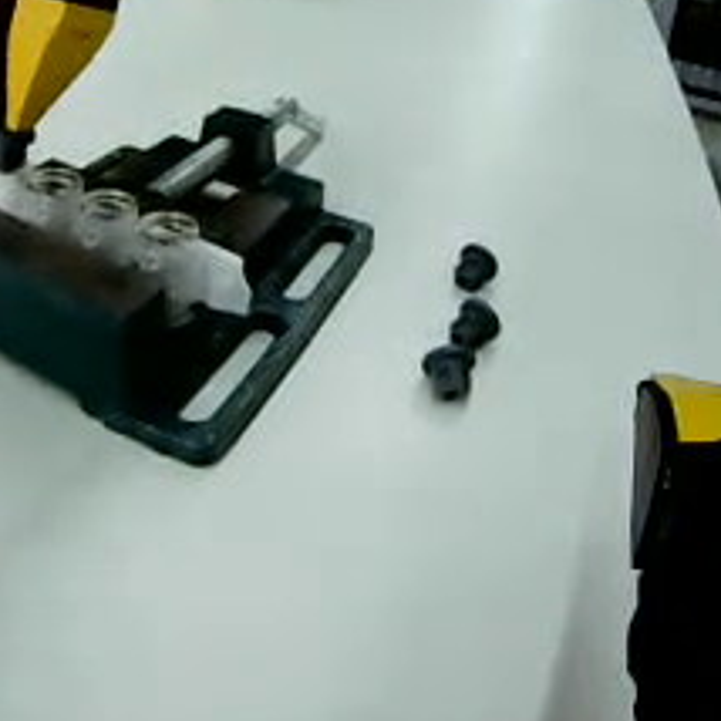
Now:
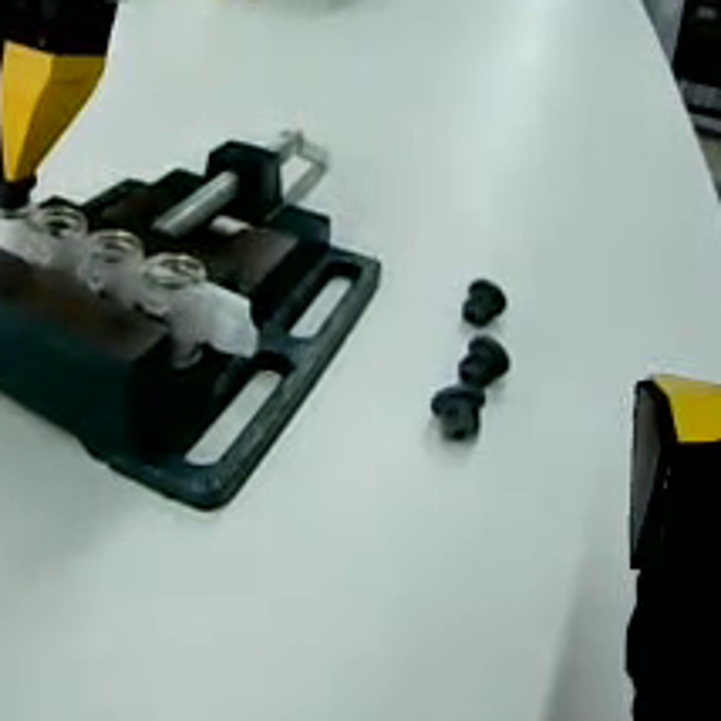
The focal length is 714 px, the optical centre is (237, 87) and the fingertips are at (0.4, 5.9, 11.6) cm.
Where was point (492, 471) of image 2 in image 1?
[485, 433]
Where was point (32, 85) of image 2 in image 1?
[39, 37]
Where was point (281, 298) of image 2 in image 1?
[275, 260]
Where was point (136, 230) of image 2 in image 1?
[131, 191]
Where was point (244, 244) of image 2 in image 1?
[238, 207]
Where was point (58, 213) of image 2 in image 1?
[55, 174]
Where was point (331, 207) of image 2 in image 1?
[325, 172]
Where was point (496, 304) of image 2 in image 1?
[488, 269]
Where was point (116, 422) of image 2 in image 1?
[110, 379]
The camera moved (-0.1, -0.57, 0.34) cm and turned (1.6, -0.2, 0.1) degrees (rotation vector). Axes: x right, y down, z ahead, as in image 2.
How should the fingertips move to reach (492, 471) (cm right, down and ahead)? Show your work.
In image 1: (485, 433)
Lens distortion: too large to triangulate
Depth ≈ 19.5 cm
Right of the camera ≈ 8.2 cm
Down from the camera ≈ 12.3 cm
Offset = (right, down, depth) - fingertips = (8.2, 12.3, 19.5) - (0.4, 5.9, 11.6) = (7.8, 6.4, 7.9) cm
Between the fingers? no
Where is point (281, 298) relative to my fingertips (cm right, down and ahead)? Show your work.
In image 1: (275, 260)
Lens distortion: too large to triangulate
Depth ≈ 26.5 cm
Right of the camera ≈ 1.7 cm
Down from the camera ≈ 8.1 cm
Offset = (right, down, depth) - fingertips = (1.7, 8.1, 26.5) - (0.4, 5.9, 11.6) = (1.3, 2.2, 14.9) cm
Between the fingers? no
